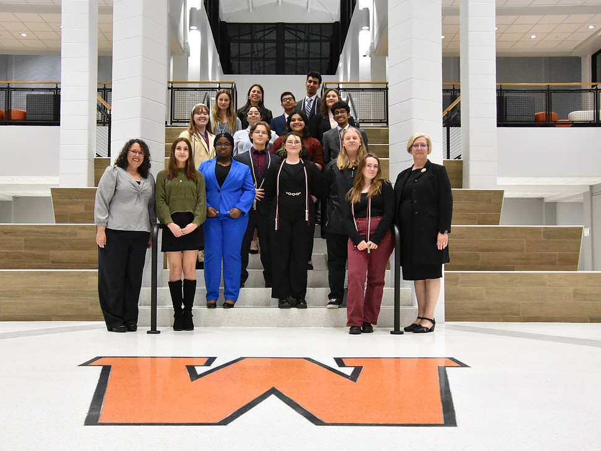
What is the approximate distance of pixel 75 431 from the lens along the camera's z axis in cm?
205

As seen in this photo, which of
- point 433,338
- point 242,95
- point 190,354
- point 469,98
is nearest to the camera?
point 190,354

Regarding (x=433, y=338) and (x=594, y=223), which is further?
(x=594, y=223)

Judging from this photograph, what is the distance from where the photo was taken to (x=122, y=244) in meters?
4.51

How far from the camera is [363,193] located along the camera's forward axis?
179 inches

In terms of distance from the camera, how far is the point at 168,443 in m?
1.91

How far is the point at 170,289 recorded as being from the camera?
178 inches

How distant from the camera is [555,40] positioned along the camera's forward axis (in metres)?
17.0

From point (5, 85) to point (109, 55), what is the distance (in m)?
3.47

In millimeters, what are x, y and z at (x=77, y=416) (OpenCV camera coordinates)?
(-879, 755, 2211)

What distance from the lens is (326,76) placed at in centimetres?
2312

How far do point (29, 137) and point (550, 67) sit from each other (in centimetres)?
1622

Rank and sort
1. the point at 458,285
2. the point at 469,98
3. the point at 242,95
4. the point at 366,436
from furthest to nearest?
1. the point at 242,95
2. the point at 469,98
3. the point at 458,285
4. the point at 366,436

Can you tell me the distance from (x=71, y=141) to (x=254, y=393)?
7.24 m

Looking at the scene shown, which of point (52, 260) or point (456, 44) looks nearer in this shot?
point (52, 260)

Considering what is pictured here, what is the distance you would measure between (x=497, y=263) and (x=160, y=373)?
13.6ft

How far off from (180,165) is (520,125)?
31.3 feet

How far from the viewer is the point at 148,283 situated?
17.6 ft

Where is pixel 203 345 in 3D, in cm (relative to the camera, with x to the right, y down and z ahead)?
(-66, 81, 380)

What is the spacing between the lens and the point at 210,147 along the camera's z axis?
5.57 m

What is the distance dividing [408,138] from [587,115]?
28.2ft

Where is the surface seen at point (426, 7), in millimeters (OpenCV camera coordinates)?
(1224, -2121, 5504)
